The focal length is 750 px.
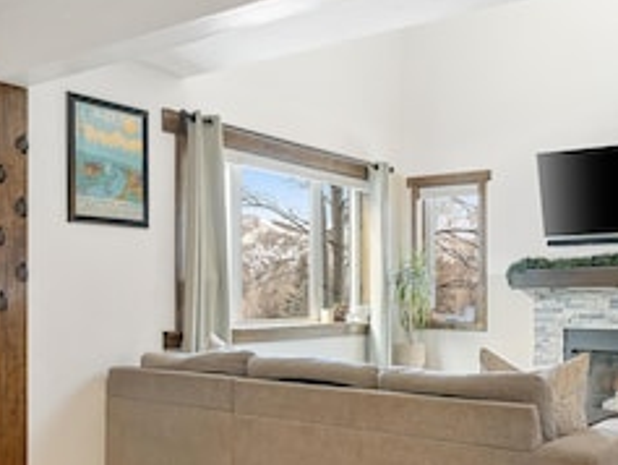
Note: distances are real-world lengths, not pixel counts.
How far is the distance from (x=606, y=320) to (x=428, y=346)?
5.71 ft

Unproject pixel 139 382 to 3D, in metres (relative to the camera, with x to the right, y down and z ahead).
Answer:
(-0.94, 0.86, 4.23)

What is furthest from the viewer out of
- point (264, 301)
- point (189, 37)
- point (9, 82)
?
point (264, 301)

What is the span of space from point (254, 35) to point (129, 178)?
114cm

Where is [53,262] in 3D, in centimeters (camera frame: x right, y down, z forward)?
(-141, 19, 434)

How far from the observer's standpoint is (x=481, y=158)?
6879mm

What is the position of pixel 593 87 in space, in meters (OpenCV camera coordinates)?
(2.35, -1.16, 6.25)

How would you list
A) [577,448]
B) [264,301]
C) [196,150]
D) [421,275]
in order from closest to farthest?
[577,448]
[196,150]
[264,301]
[421,275]

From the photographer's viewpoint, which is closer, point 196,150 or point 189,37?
point 189,37

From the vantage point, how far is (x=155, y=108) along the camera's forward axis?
196 inches

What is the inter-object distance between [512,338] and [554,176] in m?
1.42

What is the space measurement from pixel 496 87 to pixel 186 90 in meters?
2.99

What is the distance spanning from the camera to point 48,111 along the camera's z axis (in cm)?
442

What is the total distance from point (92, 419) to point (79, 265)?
89 cm

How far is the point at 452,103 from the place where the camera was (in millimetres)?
7131

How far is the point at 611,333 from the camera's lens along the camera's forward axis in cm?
579

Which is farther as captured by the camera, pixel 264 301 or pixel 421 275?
pixel 421 275

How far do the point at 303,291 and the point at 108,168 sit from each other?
2.18m

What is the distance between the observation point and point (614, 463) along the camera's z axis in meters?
2.65

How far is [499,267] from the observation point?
21.7 ft

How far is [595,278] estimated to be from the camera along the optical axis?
225 inches

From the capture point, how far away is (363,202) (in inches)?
273

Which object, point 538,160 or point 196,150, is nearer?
point 196,150
